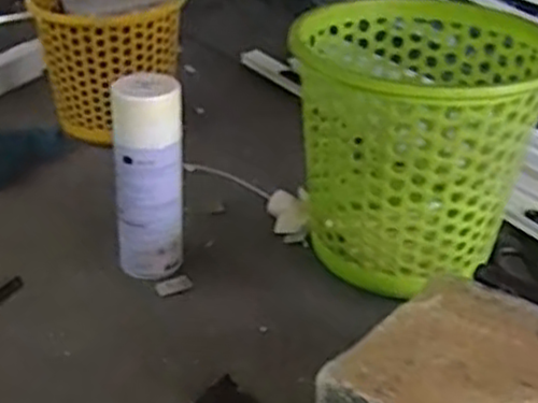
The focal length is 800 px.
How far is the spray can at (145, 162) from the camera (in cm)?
80.4
